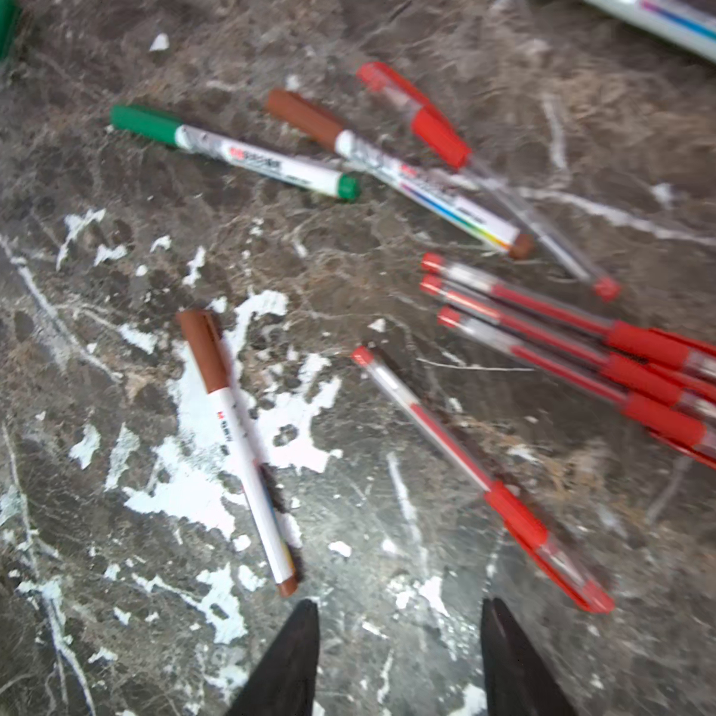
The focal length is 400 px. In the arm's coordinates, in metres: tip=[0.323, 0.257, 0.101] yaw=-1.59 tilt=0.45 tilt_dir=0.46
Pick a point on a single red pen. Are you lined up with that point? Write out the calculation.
Single red pen: pixel (479, 477)
Where the gripper would land: (436, 458)
Offset right in the image ≈ 0.019 m
Offset up in the image ≈ -0.004 m
Image right, in the arm's axes = (cos(yaw), sin(yaw)) = (cos(-1.59), sin(-1.59)) = (-0.019, -1.000)
Image up, in the arm's axes = (-sin(yaw), cos(yaw)) = (1.000, -0.019)
Move = offset right * image right + offset up * image up = 0.019 * (-0.019, -1.000) + (-0.004) * (1.000, -0.019) = (-0.004, -0.019) m
Goal = tip + move = (0.323, 0.257) + (-0.004, -0.019) = (0.319, 0.238) m
Distance to move = sqrt((-0.004)^2 + (-0.019)^2) = 0.019 m
Lined up (within 0.02 m)? 0.019 < 0.02, so yes
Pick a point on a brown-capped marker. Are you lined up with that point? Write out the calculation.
Brown-capped marker: pixel (230, 434)
Where the gripper would land: (436, 458)
Offset right in the image ≈ -0.101 m
Offset up in the image ≈ 0.008 m
Image right, in the arm's axes = (cos(yaw), sin(yaw)) = (cos(-1.59), sin(-1.59)) = (-0.019, -1.000)
Image up, in the arm's axes = (-sin(yaw), cos(yaw)) = (1.000, -0.019)
Move = offset right * image right + offset up * image up = -0.101 * (-0.019, -1.000) + 0.008 * (1.000, -0.019) = (0.010, 0.101) m
Goal = tip + move = (0.323, 0.257) + (0.010, 0.101) = (0.333, 0.358) m
Distance to move = sqrt(0.010^2 + 0.101^2) = 0.101 m
Lined up (within 0.02 m)? 0.101 >= 0.02, so no
